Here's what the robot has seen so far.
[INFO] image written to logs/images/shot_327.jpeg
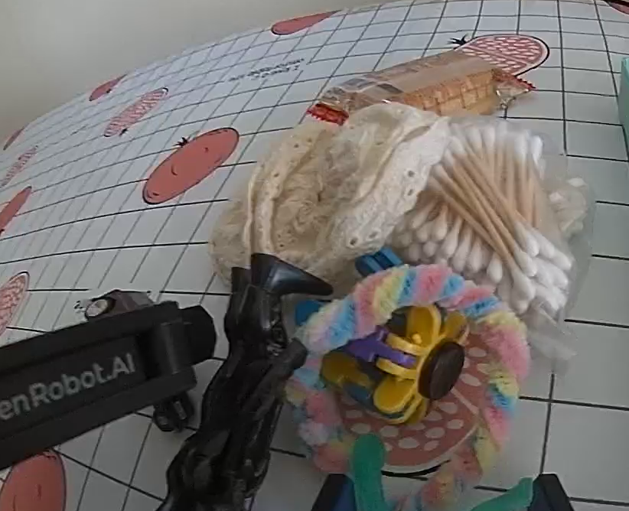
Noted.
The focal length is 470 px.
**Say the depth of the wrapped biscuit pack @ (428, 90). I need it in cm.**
19.4 centimetres

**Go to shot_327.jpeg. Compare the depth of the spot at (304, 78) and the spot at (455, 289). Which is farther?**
The spot at (304, 78)

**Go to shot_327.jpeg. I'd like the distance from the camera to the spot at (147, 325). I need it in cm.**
9.9 centimetres

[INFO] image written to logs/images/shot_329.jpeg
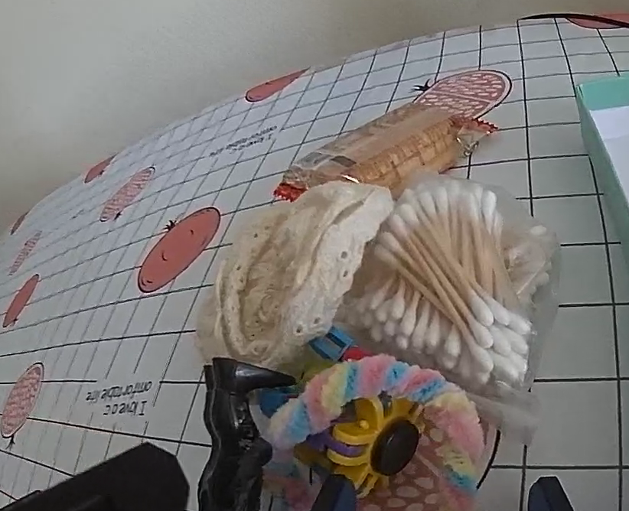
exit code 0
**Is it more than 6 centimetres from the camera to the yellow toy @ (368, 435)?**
Yes

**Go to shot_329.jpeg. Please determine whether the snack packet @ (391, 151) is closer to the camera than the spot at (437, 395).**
No

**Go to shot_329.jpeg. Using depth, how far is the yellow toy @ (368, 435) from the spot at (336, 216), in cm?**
6.3 centimetres

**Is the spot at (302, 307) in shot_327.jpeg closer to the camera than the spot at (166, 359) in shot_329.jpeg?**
Yes

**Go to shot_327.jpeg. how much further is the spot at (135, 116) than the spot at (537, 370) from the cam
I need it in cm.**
28.2 centimetres

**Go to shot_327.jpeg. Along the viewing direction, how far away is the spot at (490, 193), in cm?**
14.5 centimetres

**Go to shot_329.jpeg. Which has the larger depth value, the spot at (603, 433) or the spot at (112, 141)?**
The spot at (112, 141)

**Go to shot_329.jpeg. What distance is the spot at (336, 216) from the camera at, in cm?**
13.9 centimetres

